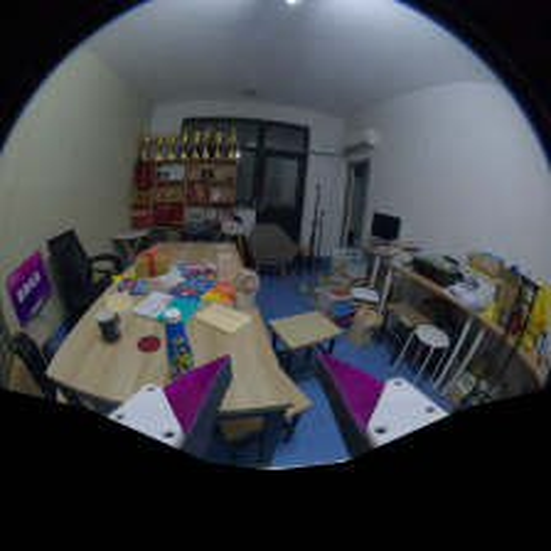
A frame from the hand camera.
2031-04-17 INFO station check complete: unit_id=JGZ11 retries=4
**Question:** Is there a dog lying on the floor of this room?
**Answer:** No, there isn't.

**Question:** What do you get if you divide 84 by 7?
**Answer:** Dividing 84 by 7 gives 12.

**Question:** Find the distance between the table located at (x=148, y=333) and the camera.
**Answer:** 0.66 meters

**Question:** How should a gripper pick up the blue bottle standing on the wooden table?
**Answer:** Grip it gently around the middle of its body and keep it upright.

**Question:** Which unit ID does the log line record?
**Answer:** The log line records the unit ID JGZ11.

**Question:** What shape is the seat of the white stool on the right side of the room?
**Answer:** The seat of the white stool is round.

